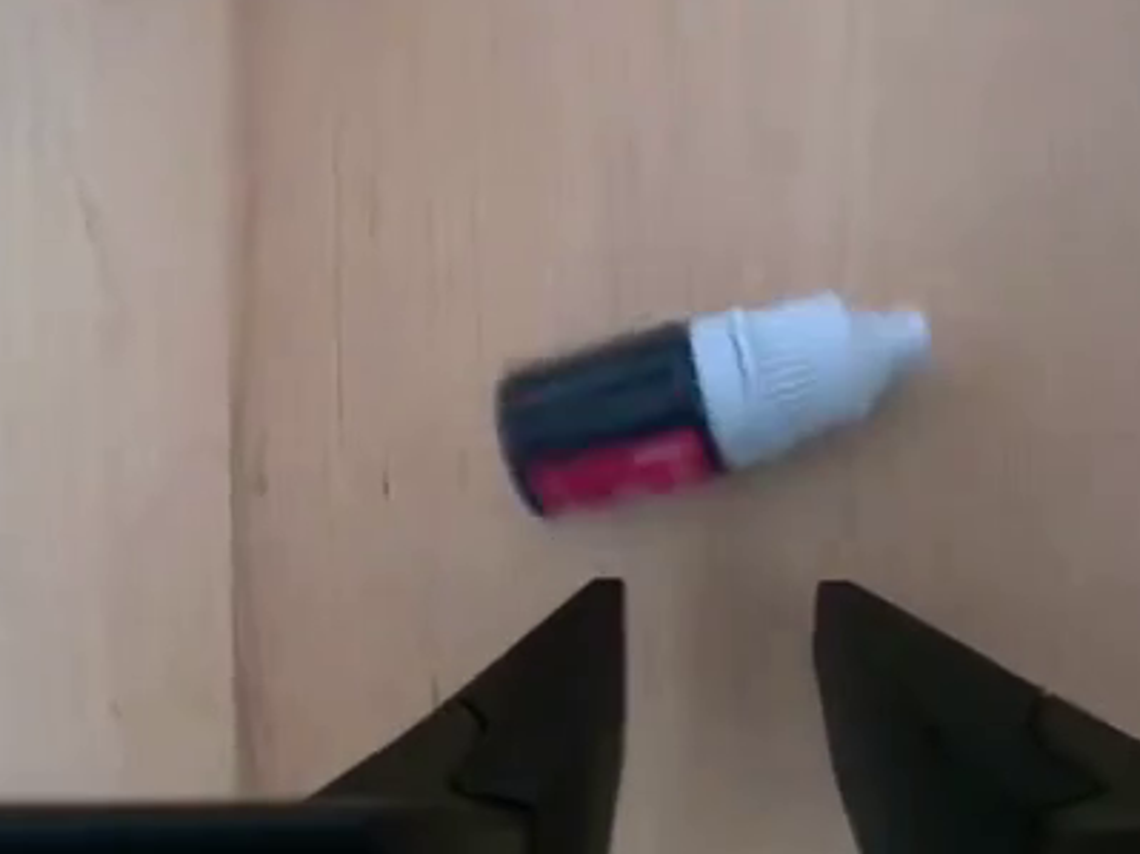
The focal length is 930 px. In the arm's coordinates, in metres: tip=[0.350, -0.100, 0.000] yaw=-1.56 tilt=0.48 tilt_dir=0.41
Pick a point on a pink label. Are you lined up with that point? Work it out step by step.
Pink label: pixel (655, 464)
Spot straight below the gripper: (734, 624)
Error right in the image: about -0.008 m
Error up in the image: about 0.019 m
Image right, in the arm's axes = (cos(yaw), sin(yaw)) = (cos(-1.56), sin(-1.56)) = (0.011, -1.000)
Image up, in the arm's axes = (-sin(yaw), cos(yaw)) = (1.000, 0.011)
Move = error right * image right + error up * image up = -0.008 * (0.011, -1.000) + 0.019 * (1.000, 0.011) = (0.019, 0.008) m
New position = tip + move = (0.350, -0.100) + (0.019, 0.008) = (0.369, -0.092) m
Distance to move = sqrt(0.019^2 + 0.008^2) = 0.021 m
Lined up (within 0.02 m)? 0.021 >= 0.02, so no
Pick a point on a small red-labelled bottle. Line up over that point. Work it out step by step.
Small red-labelled bottle: pixel (675, 404)
Spot straight below the gripper: (734, 624)
Error right in the image: about -0.005 m
Error up in the image: about 0.026 m
Image right, in the arm's axes = (cos(yaw), sin(yaw)) = (cos(-1.56), sin(-1.56)) = (0.011, -1.000)
Image up, in the arm's axes = (-sin(yaw), cos(yaw)) = (1.000, 0.011)
Move = error right * image right + error up * image up = -0.005 * (0.011, -1.000) + 0.026 * (1.000, 0.011) = (0.026, 0.005) m
New position = tip + move = (0.350, -0.100) + (0.026, 0.005) = (0.376, -0.095) m
Distance to move = sqrt(0.026^2 + 0.005^2) = 0.026 m
Lined up before the move (within 0.02 m)? 0.026 >= 0.02, so no
